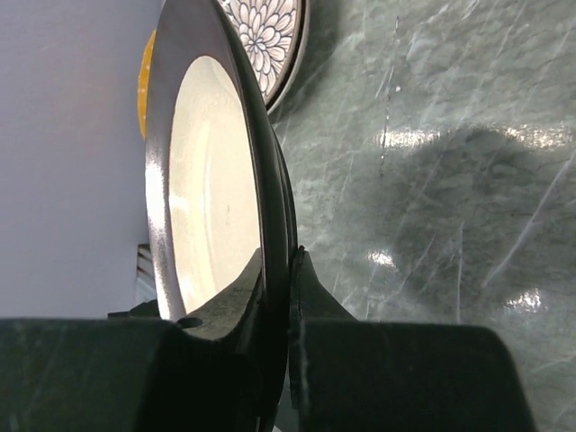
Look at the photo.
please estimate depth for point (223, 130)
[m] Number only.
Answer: 0.197
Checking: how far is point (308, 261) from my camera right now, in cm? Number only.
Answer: 12.7
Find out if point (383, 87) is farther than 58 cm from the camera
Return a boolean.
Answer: false
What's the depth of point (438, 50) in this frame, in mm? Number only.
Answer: 277
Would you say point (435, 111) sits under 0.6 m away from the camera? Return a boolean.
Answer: true
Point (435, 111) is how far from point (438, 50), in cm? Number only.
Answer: 4.7
